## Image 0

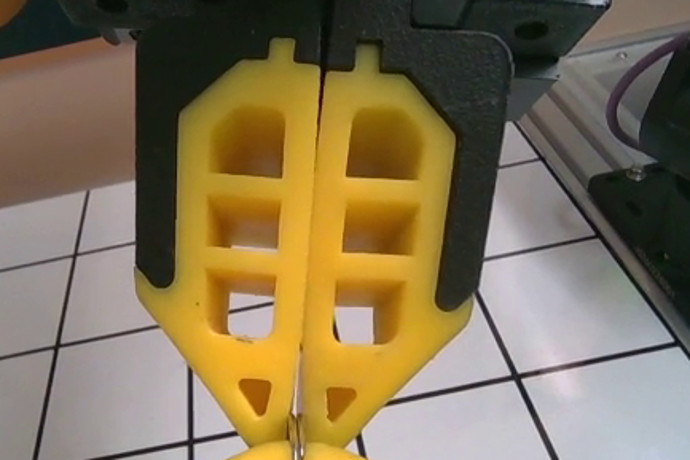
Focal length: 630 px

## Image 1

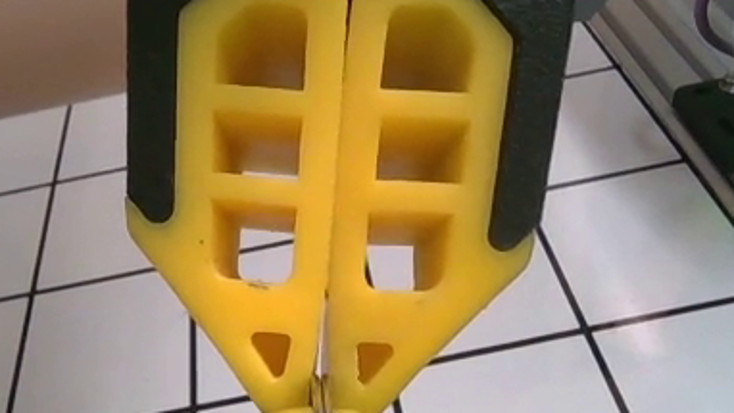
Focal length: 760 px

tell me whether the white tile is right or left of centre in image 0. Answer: right
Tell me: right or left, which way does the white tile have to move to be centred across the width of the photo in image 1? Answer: left
